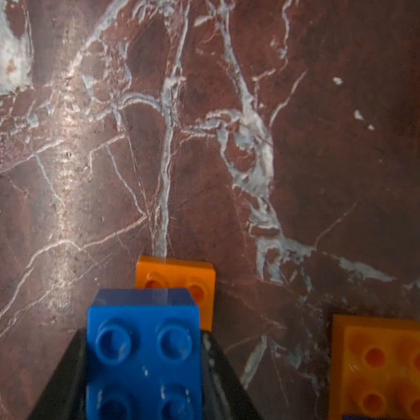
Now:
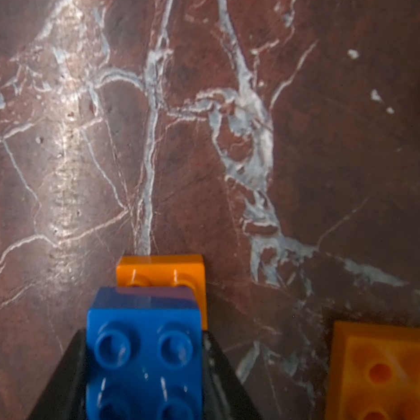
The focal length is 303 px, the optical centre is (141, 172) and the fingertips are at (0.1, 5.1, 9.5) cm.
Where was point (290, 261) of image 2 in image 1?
[292, 260]
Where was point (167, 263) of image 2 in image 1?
[180, 264]
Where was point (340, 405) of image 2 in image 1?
[342, 391]
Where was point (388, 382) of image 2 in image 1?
[382, 366]
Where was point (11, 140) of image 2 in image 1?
[43, 155]
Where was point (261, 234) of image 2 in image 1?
[265, 236]
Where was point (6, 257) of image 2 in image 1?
[35, 260]
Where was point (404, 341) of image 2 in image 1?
[395, 329]
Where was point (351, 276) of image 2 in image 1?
[346, 273]
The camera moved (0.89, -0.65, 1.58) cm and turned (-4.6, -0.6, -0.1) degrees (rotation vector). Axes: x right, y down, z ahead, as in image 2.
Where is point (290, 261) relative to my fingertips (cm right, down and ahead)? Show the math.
Same point in image 1: (292, 260)
Lens distortion: small
Corrected for the turn = (292, 260) rotated by (4.6, 0.6, 0.1) degrees = (293, 235)
Parallax in y = 235 - 261 = -26 px
Pixels from centre = 235 - 172 = 63 px
Depth = (focal length * move down - pixels from centre * move ahead) / parallax = (303 * (-0.65) - 63 * 1.58) / (-26) = (-196.95 - 99.54) / (-26) = -296.49 / (-26) = 11.4 cm
Right of the camera: about 5.6 cm
Down from the camera: about 3.1 cm
Offset = (right, down, depth) - fingertips = (5.6, 3.1, 11.4) - (0.1, 5.1, 9.5) = (5.5, -2.0, 1.9) cm
Between the fingers? no
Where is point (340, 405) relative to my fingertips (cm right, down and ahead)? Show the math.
Same point in image 1: (342, 391)
Lens distortion: small
Corrected for the turn = (342, 391) rotated by (4.6, 0.6, 0.1) degrees = (336, 358)
Parallax in y = 358 - 405 = -47 px
Pixels from centre = 358 - 172 = 186 px
Depth = (focal length * move down - pixels from centre * move ahead) / parallax = (303 * (-0.65) - 186 * 1.58) / (-47) = (-196.95 - 293.88) / (-47) = -490.83 / (-47) = 10.4 cm
Right of the camera: about 6.9 cm
Down from the camera: about 7.5 cm
Offset = (right, down, depth) - fingertips = (6.9, 7.5, 10.4) - (0.1, 5.1, 9.5) = (6.8, 2.4, 0.9) cm
Between the fingers? no
